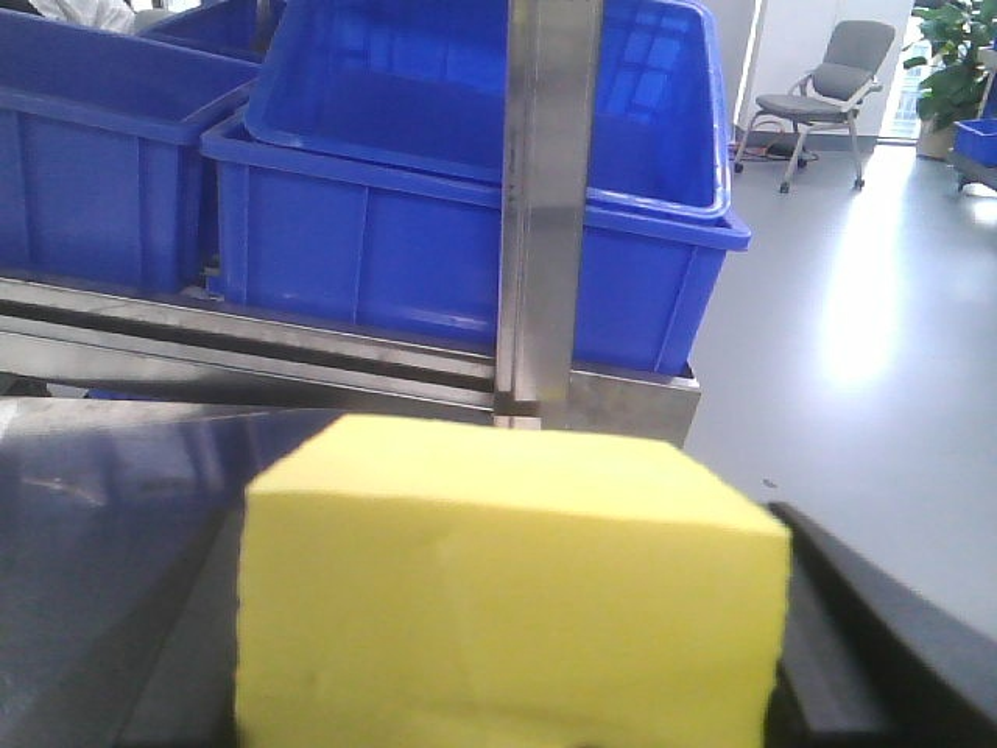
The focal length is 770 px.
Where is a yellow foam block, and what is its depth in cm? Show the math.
Pixel: (455, 585)
Opposite edges: (240, 582), (785, 582)
Size in the image = 785 − 240 = 545 px
Physical size ≈ 5.4 cm
Distance = focal length × physical size / size in the image = 770 × 5.4 / 545 = 7.6 cm
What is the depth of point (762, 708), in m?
0.081
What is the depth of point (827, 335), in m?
2.636
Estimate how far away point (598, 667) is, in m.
0.079
